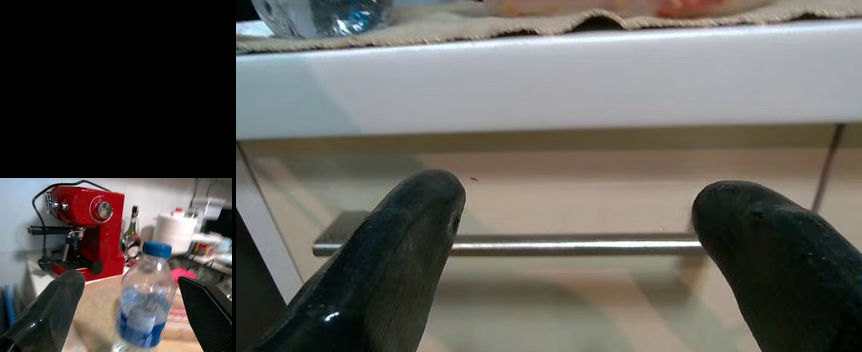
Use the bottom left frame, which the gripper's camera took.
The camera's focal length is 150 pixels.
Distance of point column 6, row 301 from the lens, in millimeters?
Roughly 473 millimeters from the viewpoint.
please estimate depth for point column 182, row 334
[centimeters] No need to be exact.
29 centimeters, roughly.
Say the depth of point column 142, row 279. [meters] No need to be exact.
It's 0.16 meters away.
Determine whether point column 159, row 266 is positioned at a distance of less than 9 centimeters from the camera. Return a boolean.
False
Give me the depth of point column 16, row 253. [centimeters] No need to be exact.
The depth is 49 centimeters.
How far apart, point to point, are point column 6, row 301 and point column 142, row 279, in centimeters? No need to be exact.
Around 51 centimeters.
